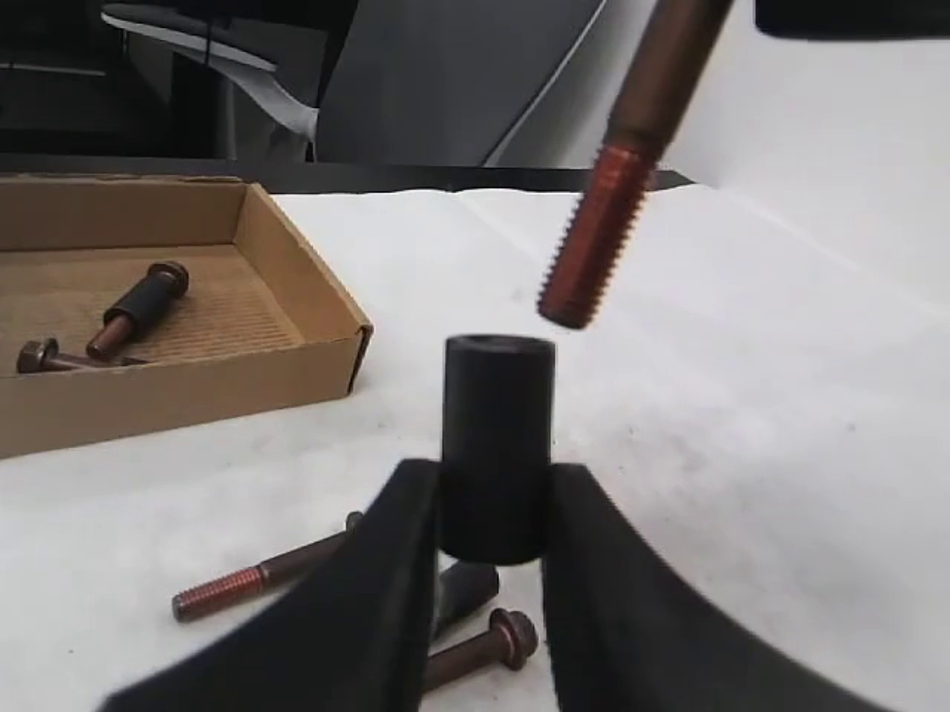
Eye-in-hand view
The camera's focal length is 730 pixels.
Work out how far the copper bolt is from the camera's viewpoint. (in inches) Leave out the unit.
Answer:
4
What's the straight distance from the copper bolt at (612, 195) over to the cardboard box at (299, 284)? (in inches) Leave out the unit.
Answer:
12
